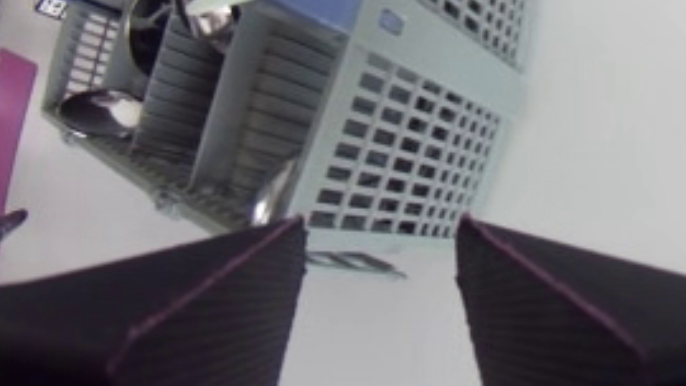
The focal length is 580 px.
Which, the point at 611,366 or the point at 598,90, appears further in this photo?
the point at 598,90

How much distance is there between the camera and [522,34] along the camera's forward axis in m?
0.231

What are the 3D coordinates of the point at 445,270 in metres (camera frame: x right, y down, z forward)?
(0.045, 0.036, 0.256)

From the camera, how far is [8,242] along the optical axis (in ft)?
2.119

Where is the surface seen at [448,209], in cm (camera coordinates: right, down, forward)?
(4.1, 0.7, 22.6)

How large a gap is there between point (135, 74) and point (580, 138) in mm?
211

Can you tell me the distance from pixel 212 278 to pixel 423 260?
0.203m

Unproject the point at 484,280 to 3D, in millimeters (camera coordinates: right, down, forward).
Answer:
(24, 16, 100)

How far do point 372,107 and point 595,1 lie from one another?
0.123 metres

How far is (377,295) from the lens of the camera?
27.9cm

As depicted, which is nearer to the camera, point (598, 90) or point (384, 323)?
point (598, 90)

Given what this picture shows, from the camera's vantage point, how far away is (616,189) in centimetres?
21.0

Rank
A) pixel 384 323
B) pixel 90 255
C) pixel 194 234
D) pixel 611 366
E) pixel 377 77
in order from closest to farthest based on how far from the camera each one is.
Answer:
1. pixel 611 366
2. pixel 377 77
3. pixel 384 323
4. pixel 194 234
5. pixel 90 255

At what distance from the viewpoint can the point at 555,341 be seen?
0.068 metres

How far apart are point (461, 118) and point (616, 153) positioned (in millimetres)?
66

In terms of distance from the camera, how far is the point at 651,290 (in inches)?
2.45

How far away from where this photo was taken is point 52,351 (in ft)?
0.132

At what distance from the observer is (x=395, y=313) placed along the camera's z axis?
27.2cm

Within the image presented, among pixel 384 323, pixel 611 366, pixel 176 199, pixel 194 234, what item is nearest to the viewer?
pixel 611 366

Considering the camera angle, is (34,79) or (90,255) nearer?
(90,255)

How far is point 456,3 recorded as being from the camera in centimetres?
18.9

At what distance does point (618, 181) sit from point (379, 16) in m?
0.121

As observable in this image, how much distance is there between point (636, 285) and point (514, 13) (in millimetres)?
183
